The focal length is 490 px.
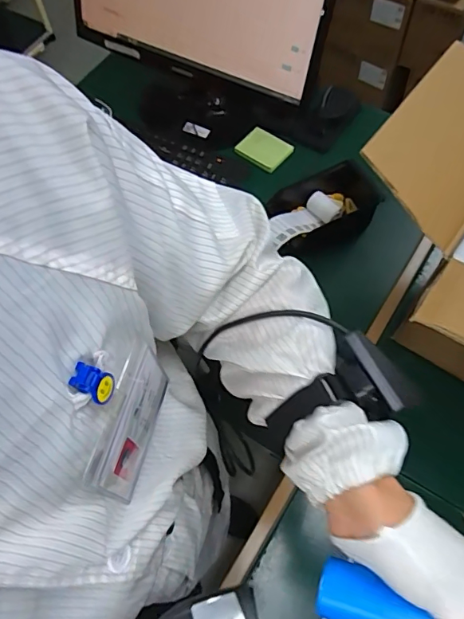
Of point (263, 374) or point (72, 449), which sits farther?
point (263, 374)

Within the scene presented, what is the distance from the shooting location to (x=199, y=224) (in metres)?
0.340

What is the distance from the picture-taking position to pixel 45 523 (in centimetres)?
25.3

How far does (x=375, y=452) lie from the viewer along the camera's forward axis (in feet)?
0.980

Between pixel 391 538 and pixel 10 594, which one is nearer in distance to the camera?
pixel 10 594

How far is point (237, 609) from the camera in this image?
0.299m

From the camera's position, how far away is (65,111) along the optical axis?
0.228 m

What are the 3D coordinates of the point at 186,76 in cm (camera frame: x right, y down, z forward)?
(-7.8, -40.1, 85.5)

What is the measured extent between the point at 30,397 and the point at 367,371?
0.709ft

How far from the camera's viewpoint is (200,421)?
1.374 feet

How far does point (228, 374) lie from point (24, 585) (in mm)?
202

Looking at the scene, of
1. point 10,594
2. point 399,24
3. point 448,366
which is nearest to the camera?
point 10,594

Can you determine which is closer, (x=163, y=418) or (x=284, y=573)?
(x=163, y=418)

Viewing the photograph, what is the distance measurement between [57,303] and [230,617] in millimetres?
219

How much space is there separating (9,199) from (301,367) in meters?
0.211

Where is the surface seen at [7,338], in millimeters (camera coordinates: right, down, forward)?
(-100, 13, 216)

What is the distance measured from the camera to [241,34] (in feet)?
2.572

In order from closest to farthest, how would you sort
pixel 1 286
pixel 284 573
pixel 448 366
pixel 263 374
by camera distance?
1. pixel 1 286
2. pixel 263 374
3. pixel 448 366
4. pixel 284 573

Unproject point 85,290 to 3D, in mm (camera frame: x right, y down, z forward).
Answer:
(-74, -9, 247)

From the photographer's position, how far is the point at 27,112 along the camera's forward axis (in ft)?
0.725

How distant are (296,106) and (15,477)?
0.713m

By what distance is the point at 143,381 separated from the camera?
1.036ft

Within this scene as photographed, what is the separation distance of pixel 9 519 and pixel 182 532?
223 mm
